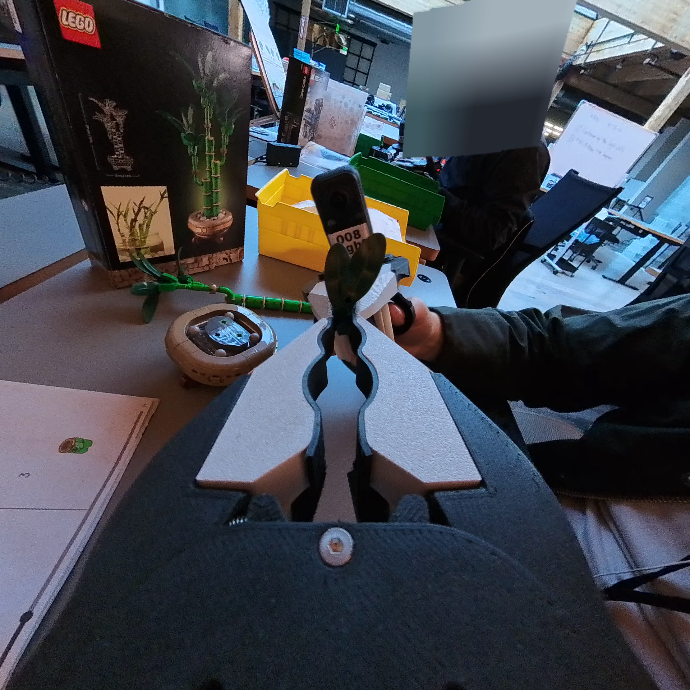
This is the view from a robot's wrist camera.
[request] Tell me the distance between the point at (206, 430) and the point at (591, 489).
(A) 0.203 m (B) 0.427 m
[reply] (B) 0.427 m
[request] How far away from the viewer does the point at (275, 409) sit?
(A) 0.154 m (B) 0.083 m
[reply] (B) 0.083 m
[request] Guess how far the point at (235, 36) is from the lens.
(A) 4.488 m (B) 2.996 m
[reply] (A) 4.488 m
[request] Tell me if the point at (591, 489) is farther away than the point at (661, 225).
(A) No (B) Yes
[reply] (A) No
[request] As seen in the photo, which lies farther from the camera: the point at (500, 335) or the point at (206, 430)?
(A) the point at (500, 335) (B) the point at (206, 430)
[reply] (A) the point at (500, 335)
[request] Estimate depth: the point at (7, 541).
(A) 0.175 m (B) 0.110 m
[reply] (A) 0.175 m
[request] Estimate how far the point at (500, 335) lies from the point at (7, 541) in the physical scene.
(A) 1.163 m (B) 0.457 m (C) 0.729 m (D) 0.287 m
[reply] (B) 0.457 m
